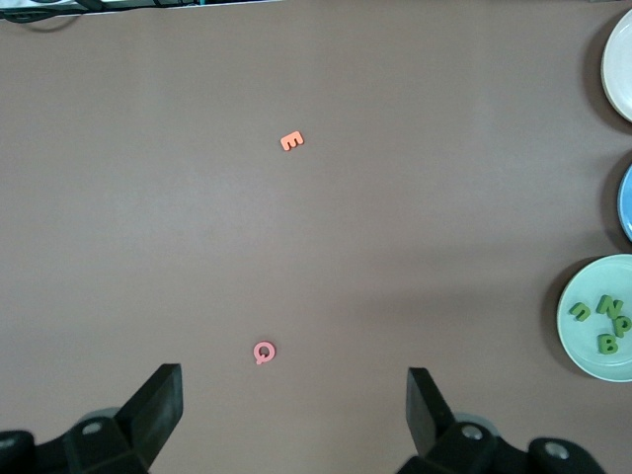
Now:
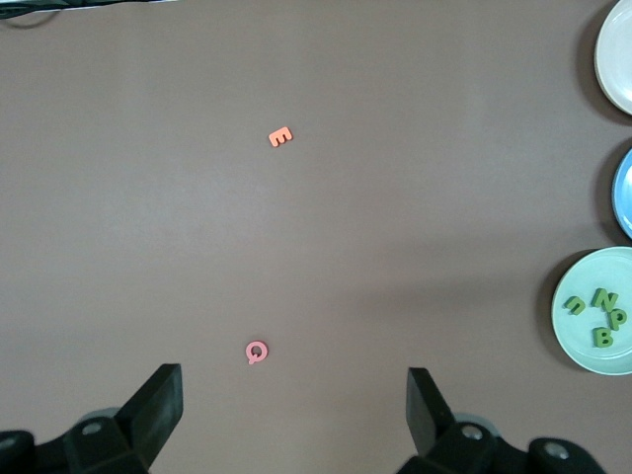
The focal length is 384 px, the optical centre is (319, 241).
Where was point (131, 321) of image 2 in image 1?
[141, 319]
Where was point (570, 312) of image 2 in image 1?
[575, 318]
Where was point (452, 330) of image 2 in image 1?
[458, 334]
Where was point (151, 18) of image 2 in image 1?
[168, 23]
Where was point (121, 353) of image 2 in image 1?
[131, 351]
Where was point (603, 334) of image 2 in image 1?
[608, 341]
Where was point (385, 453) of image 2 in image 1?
[390, 456]
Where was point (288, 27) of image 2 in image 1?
[301, 34]
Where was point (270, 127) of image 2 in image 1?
[281, 132]
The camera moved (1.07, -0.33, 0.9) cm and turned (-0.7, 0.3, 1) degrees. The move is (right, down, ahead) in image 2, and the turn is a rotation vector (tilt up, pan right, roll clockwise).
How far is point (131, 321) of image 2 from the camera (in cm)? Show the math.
In image 1: (141, 319)
Lens distortion: small
Without the rotation = (141, 319) rotated by (0.7, -0.3, -1) degrees = (140, 317)
Parallax in x = 140 − 131 = 9 px, too small to triangulate
Depth ≈ 60.1 cm
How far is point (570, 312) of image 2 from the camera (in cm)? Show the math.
In image 1: (575, 318)
Lens distortion: small
Without the rotation = (575, 318) rotated by (0.7, -0.3, -1) degrees = (573, 308)
Parallax in y = 308 − 312 = -4 px, too small to triangulate
Depth ≈ 59.5 cm
